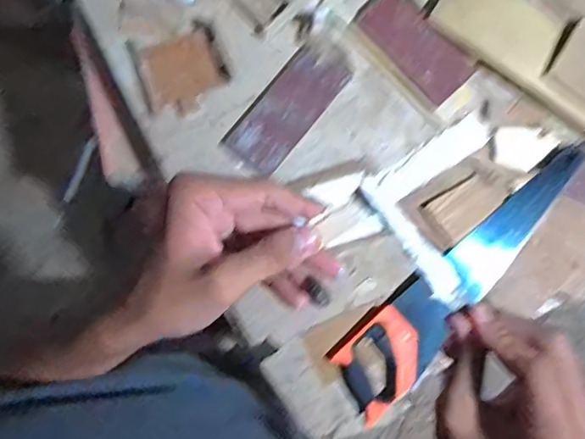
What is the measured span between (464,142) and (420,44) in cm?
67.1

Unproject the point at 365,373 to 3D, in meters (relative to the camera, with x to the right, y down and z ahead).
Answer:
(0.112, 0.235, 0.872)

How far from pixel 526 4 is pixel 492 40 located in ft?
0.311

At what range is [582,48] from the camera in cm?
92.8

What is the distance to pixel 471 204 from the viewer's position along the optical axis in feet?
2.932

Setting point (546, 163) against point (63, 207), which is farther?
point (63, 207)

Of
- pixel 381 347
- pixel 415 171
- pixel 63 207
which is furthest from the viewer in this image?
pixel 63 207

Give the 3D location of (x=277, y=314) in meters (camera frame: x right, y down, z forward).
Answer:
(-0.024, 0.153, 0.914)

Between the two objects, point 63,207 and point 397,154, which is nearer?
point 397,154

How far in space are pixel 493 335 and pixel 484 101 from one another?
710 mm

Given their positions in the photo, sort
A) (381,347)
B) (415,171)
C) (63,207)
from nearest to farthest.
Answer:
(415,171) < (381,347) < (63,207)

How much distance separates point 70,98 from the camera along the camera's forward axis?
170.8 centimetres

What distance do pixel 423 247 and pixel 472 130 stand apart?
0.230ft

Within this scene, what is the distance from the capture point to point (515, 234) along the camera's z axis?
88.6cm

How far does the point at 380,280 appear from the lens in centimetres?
89.6

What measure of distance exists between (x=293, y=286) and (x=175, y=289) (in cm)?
6.9

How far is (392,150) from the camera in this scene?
93.0cm

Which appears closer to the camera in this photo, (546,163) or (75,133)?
(546,163)

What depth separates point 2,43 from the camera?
5.792 ft

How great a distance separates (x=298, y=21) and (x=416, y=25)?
19.4 cm

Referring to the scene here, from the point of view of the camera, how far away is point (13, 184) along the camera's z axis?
1679 mm

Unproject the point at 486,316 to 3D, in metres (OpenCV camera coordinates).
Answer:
(0.109, 0.055, 0.322)

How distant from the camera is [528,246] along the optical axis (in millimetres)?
878
